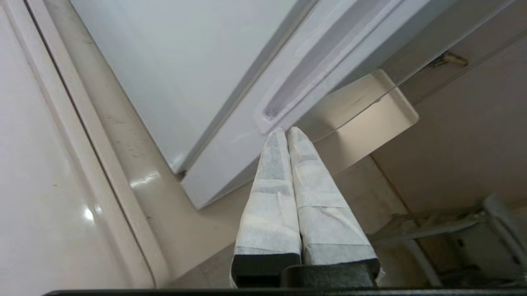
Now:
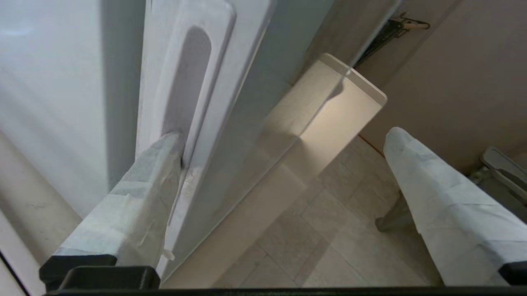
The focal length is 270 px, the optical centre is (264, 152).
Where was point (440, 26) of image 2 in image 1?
[478, 68]
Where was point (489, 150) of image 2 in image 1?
[491, 197]
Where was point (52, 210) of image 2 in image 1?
[128, 127]
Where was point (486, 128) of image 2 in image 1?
[493, 176]
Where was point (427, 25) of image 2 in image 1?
[465, 62]
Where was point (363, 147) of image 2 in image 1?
[369, 165]
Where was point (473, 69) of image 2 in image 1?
[498, 116]
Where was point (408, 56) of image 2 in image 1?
[438, 88]
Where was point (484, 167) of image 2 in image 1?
[483, 211]
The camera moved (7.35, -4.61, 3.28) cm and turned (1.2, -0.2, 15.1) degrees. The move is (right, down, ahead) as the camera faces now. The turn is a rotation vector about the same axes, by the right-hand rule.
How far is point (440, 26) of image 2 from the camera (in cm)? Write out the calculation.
Match in image 1: (478, 68)
Lens distortion: small
With the camera's turn undone = (478, 68) rotated by (-1.2, 0.2, -15.1) degrees = (449, 21)
Parallax in x = 449 - 440 = 9 px, too small to triangulate
Depth ≈ 149.7 cm
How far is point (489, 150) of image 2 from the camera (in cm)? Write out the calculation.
Match in image 1: (491, 197)
Lens distortion: small
With the camera's turn undone = (491, 197) rotated by (-1.2, 0.2, -15.1) degrees = (498, 142)
Parallax in x = 498 - 489 = 9 px, too small to triangulate
Depth ≈ 138.0 cm
